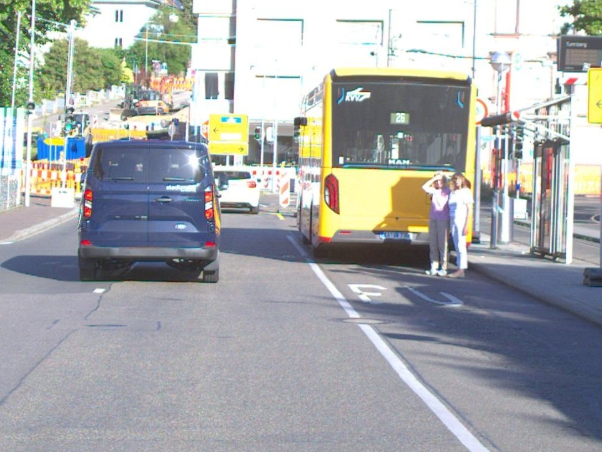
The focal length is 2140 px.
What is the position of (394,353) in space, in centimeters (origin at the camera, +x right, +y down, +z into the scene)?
(84, 113, 1925)

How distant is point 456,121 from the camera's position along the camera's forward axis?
3512cm

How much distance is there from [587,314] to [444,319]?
89.3 inches

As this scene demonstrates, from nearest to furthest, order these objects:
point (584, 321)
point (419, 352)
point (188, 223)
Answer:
point (419, 352)
point (584, 321)
point (188, 223)

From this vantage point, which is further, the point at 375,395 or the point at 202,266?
the point at 202,266

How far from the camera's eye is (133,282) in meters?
29.9

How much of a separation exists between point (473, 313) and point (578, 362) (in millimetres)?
5884

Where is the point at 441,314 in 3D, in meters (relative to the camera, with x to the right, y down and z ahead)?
(1.64, 1.01, 24.91)

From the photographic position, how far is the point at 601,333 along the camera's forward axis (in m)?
22.5

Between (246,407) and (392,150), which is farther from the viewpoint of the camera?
(392,150)

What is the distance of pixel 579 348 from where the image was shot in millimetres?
20615

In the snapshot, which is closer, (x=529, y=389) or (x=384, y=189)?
(x=529, y=389)

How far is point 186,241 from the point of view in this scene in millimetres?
28892

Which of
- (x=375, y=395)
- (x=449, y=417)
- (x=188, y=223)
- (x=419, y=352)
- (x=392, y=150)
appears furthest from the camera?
(x=392, y=150)

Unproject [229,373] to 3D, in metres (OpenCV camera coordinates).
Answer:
(-0.57, 1.17, 17.10)

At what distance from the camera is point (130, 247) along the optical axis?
94.5 feet

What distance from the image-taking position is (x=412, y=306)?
26.1 metres

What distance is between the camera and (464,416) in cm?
1444

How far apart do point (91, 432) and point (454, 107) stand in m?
22.4

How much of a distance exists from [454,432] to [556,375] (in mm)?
4473

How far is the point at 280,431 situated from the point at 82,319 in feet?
31.4

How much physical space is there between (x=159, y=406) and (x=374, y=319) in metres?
8.99

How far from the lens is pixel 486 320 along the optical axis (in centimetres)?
2405
